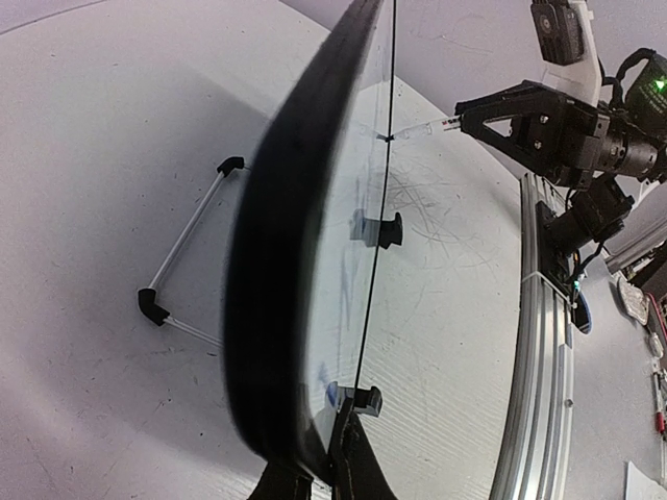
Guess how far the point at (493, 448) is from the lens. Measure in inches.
The point at (493, 448) is at a depth of 10.3 inches.

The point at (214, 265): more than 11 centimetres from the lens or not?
yes

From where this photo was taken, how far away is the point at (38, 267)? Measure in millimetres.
The camera sees the point at (38, 267) at a depth of 178 millimetres.

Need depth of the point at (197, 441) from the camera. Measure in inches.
The distance between the lens and the point at (197, 441) is 6.9 inches.

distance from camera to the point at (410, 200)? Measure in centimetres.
The camera is separated from the point at (410, 200) by 39.6 centimetres.

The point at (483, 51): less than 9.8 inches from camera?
no

